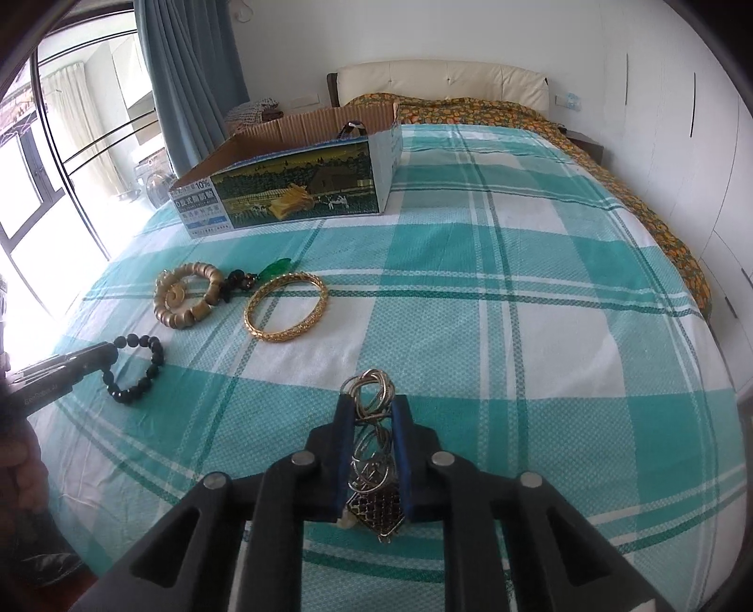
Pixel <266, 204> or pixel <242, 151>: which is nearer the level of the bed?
pixel <266, 204>

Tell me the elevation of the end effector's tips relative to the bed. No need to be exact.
approximately 2 centimetres

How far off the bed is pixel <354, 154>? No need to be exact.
approximately 7 centimetres

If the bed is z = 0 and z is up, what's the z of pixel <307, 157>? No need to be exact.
approximately 7 centimetres

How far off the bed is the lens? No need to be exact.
approximately 15 centimetres

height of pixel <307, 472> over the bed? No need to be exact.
approximately 7 centimetres

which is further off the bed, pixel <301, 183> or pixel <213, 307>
pixel <301, 183>

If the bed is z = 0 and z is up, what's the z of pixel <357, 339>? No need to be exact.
approximately 0 centimetres

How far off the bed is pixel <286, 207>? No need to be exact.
approximately 2 centimetres

